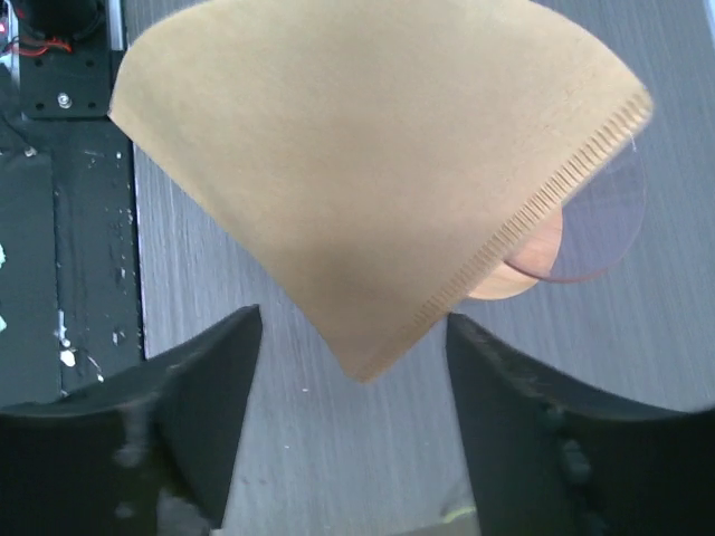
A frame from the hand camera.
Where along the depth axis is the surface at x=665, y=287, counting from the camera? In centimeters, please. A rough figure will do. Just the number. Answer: 48
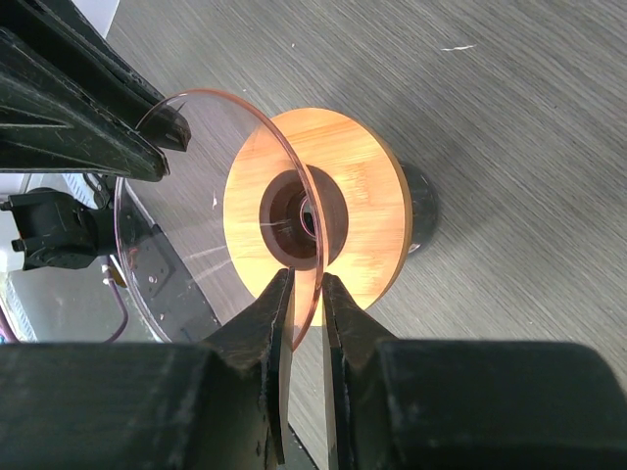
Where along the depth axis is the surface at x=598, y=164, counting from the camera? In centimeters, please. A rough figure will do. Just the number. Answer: 25
